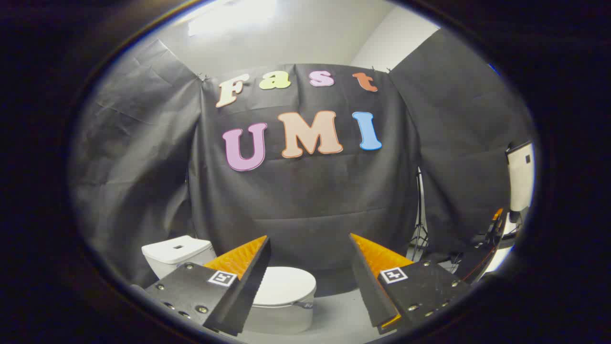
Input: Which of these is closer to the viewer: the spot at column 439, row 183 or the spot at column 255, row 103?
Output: spot at column 439, row 183
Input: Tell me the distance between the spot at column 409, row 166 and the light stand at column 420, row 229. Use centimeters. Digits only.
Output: 52.0
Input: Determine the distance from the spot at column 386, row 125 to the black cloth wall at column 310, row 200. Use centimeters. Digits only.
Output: 79.7
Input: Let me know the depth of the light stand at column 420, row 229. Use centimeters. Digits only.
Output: 84.8
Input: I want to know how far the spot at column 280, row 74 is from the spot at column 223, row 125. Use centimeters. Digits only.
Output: 67.9
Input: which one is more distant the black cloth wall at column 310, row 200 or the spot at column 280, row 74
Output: spot at column 280, row 74
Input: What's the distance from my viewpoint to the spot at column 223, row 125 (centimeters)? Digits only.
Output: 92.0
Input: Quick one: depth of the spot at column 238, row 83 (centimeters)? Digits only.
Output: 97.2
